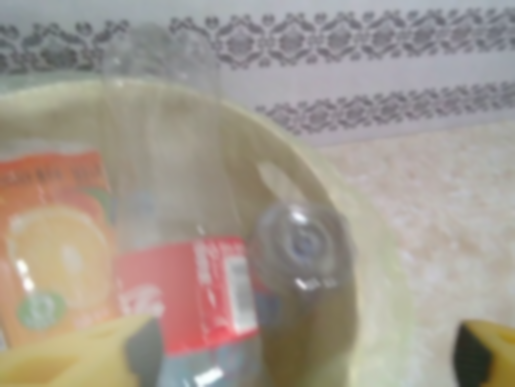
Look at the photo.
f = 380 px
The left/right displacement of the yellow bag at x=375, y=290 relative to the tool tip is 3.3 cm right.
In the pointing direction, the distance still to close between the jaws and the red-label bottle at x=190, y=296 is 5.6 cm.
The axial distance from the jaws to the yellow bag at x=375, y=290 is 8.0 cm.
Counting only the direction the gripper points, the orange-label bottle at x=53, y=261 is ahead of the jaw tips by 5.8 cm.
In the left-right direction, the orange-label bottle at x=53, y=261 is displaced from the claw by 10.4 cm left.
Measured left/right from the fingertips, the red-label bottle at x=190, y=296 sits 4.9 cm left.
